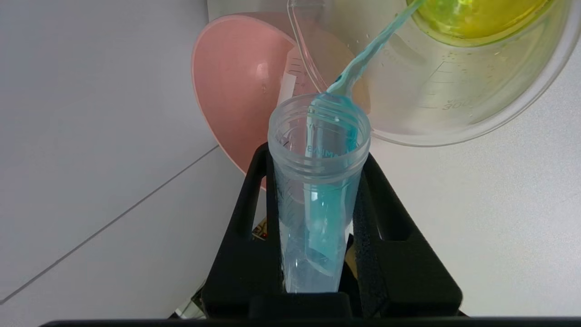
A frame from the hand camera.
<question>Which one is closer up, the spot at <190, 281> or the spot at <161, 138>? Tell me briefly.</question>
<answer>The spot at <161, 138> is the nearer one.</answer>
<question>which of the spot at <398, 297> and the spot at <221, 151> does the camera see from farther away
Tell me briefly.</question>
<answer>The spot at <221, 151>.</answer>
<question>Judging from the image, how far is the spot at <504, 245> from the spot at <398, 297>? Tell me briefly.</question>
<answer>Straight line: 23.4 cm.</answer>
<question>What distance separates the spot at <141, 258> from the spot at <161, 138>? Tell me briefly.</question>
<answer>About 19.8 cm.</answer>
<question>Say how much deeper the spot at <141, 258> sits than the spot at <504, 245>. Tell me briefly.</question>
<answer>by 18.2 cm</answer>
